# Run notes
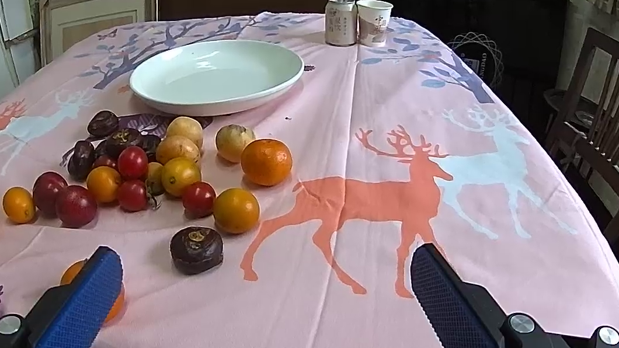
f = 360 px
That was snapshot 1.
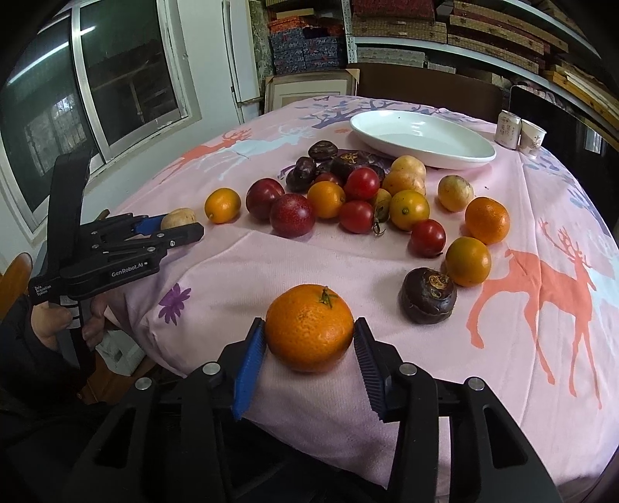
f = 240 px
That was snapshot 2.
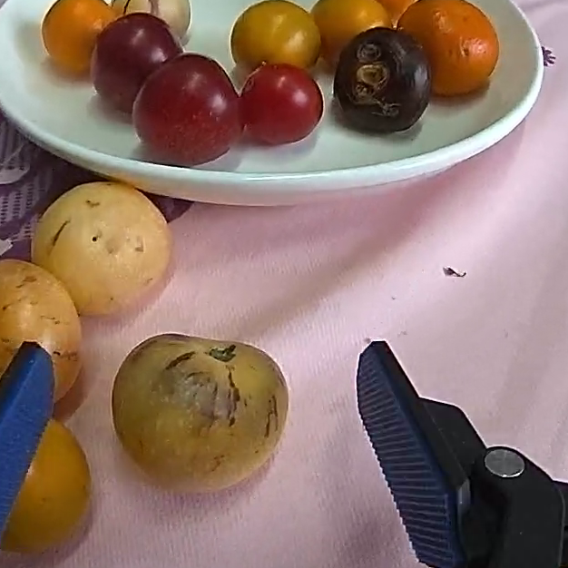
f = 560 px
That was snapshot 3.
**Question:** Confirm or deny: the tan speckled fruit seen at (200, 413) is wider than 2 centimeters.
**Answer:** Yep

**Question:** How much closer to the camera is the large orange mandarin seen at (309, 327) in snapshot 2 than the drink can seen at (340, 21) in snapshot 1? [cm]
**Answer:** 56.3 centimeters

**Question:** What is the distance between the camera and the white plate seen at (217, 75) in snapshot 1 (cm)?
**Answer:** Roughly 56.1 centimeters

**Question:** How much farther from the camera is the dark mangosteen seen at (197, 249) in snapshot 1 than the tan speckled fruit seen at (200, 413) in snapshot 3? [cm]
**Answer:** 13.6 centimeters

